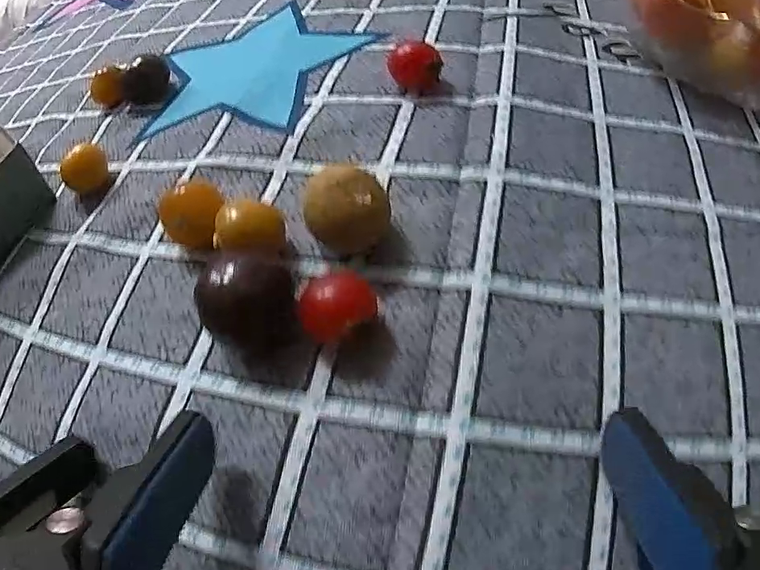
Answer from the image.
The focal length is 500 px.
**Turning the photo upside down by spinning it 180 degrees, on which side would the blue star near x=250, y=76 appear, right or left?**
right

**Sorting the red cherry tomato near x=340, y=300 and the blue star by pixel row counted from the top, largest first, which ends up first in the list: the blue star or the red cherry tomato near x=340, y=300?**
the red cherry tomato

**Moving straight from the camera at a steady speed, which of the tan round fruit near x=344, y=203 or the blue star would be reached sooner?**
the tan round fruit

